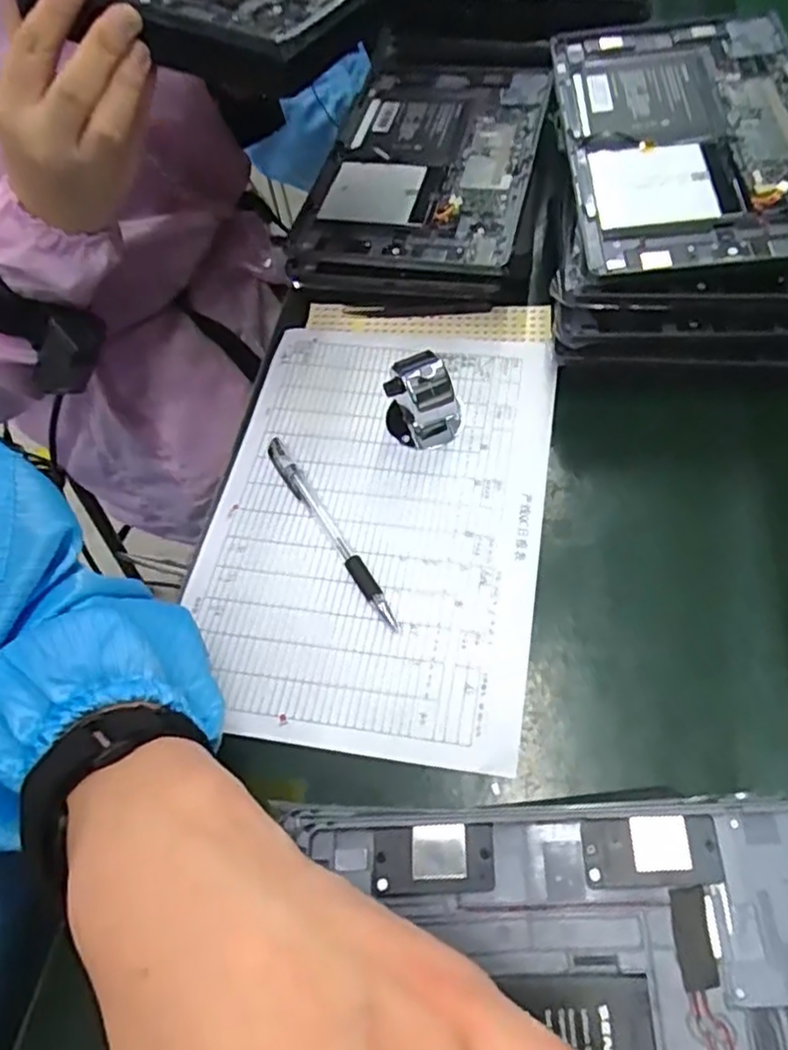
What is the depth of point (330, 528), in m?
0.435
